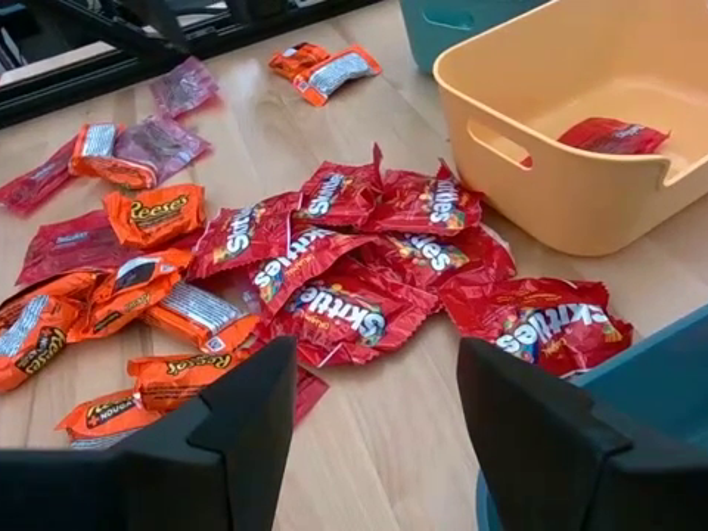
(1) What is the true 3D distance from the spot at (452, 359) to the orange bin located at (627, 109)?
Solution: The distance is about 240 millimeters.
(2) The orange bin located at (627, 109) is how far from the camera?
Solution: About 348 millimeters.
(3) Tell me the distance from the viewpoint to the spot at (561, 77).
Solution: 345 millimeters.
